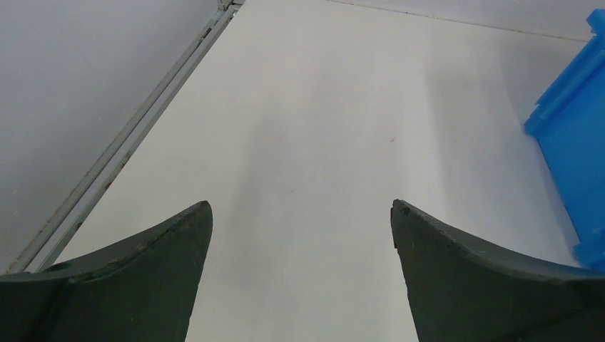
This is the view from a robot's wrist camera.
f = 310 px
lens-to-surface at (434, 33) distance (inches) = 16.5
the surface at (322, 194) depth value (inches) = 10.7
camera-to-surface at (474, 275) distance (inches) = 3.1
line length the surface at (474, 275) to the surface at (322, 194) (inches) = 7.7
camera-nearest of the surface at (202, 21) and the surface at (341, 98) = surface at (341, 98)
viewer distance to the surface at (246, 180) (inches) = 10.9
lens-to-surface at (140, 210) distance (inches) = 10.1
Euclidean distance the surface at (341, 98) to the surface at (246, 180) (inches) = 5.7
